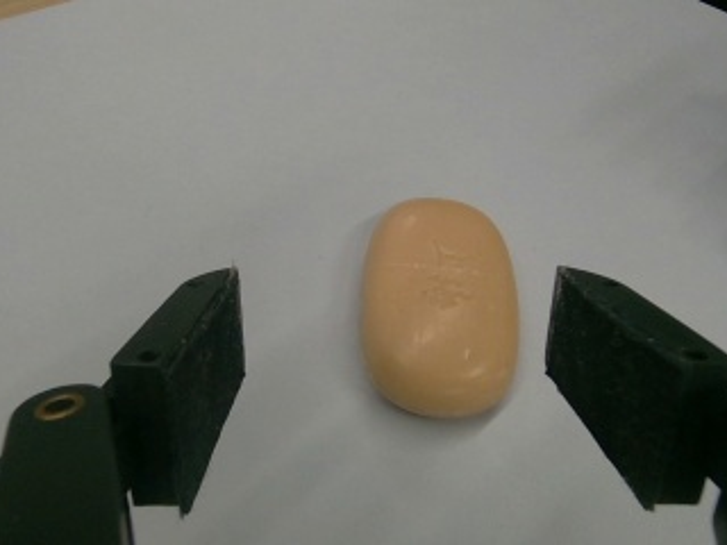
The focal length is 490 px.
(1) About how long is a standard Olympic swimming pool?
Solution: 50 metres
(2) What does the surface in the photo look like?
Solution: A plain, pale grey or white surface
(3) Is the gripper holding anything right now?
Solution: No, its jaws are open and empty
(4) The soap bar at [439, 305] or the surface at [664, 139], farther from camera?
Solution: Farther: the surface at [664, 139]
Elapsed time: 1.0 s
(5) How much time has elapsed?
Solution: The elapsed time is 1.0 seconds.
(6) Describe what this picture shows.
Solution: A smooth, rounded, orange-tan object resembling a bar of soap lies on a pale surface between the open dark jaws of a gripper.
